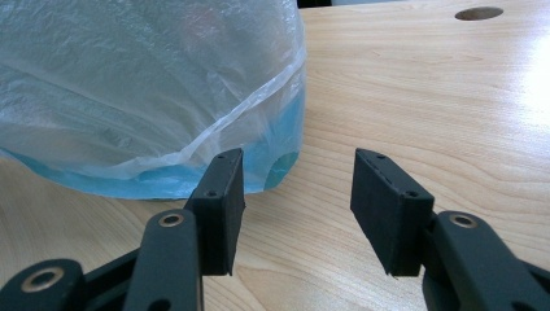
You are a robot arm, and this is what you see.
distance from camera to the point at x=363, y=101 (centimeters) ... 25.8
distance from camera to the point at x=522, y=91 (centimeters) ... 21.6
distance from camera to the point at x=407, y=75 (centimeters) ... 27.4
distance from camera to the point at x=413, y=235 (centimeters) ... 7.2
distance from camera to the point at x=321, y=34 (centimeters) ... 42.9
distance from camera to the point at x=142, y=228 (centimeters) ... 20.1
